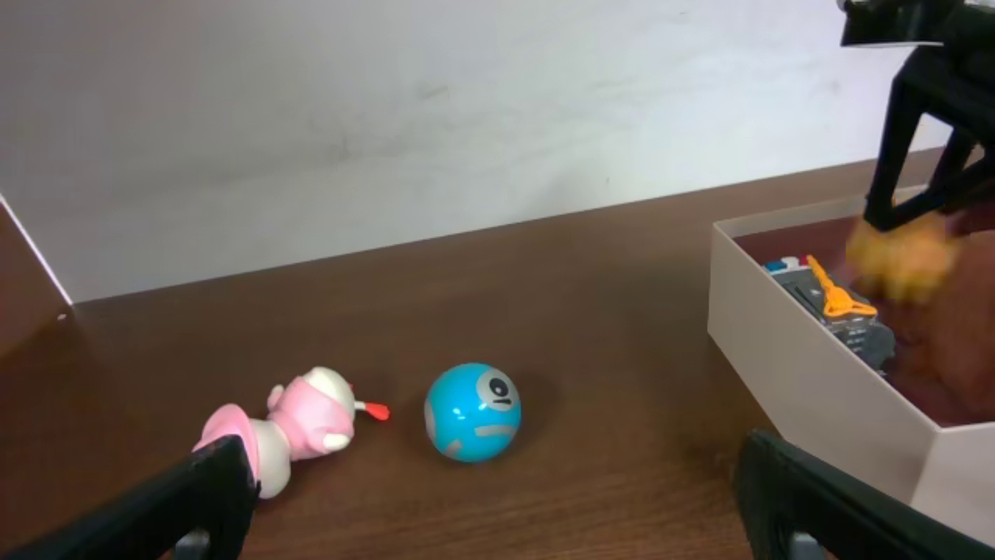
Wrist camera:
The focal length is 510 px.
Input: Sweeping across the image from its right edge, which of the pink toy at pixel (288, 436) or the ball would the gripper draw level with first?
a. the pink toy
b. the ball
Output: b
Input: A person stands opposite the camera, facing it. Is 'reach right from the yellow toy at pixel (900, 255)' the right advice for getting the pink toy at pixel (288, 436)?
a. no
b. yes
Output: b
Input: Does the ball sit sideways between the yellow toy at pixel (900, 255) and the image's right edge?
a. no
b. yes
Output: a
